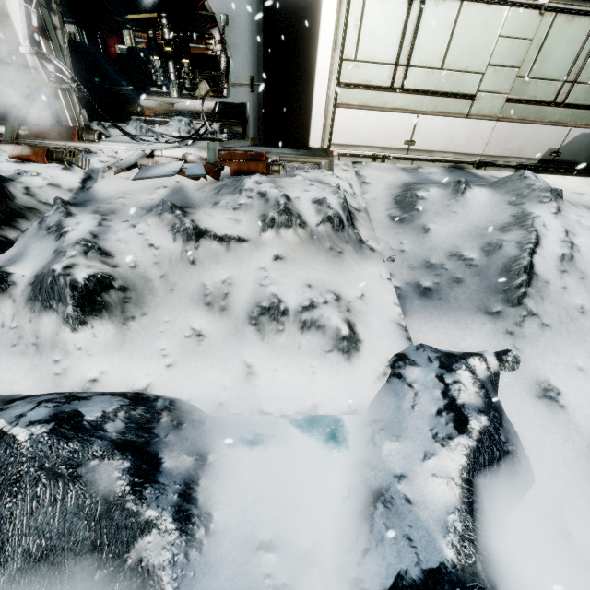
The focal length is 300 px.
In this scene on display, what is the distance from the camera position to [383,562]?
6.81ft

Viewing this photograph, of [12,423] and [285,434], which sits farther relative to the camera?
[285,434]

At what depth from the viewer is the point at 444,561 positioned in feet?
6.64

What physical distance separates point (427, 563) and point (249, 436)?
1630mm

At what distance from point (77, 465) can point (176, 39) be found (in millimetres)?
14032

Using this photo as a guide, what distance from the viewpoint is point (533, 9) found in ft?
17.7

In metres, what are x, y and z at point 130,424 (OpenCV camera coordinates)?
(-1.40, 1.10, 2.51)

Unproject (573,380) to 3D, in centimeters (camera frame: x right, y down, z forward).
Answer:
(314, 96, 333)

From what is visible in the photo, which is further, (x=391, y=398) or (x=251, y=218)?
(x=251, y=218)

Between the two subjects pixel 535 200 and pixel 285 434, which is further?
pixel 535 200

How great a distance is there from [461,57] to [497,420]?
670 cm

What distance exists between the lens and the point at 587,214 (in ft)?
16.8

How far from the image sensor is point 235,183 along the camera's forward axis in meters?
4.52

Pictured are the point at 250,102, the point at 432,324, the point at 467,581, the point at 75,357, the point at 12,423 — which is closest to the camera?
the point at 467,581

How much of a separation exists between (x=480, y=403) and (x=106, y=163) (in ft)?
23.3

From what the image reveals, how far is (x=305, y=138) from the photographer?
264 inches

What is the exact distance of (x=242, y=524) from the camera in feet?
7.49

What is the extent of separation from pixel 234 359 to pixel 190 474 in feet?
3.72

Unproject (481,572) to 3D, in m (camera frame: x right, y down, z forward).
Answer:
(1.32, 1.96, 2.08)

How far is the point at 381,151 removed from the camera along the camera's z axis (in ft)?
22.4

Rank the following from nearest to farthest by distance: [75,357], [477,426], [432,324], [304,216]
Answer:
[477,426] < [75,357] < [432,324] < [304,216]

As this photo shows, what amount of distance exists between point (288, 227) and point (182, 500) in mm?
3248

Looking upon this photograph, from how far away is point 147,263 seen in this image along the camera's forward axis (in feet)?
11.7
